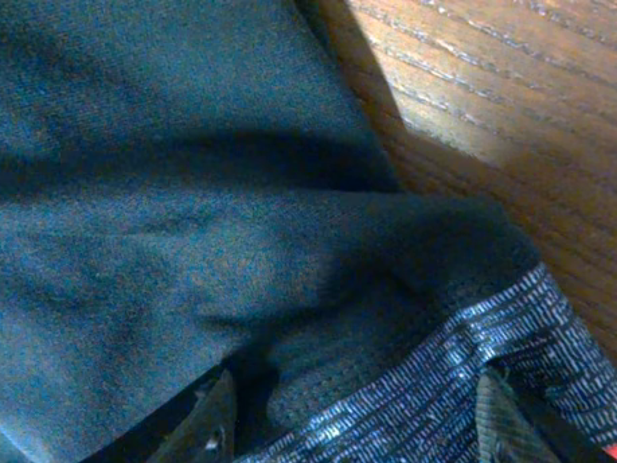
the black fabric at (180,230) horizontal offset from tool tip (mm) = left by 41
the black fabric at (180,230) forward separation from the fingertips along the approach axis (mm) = 21
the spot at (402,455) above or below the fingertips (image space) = below
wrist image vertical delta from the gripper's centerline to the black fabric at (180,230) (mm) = up by 31
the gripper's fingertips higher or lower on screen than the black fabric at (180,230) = lower
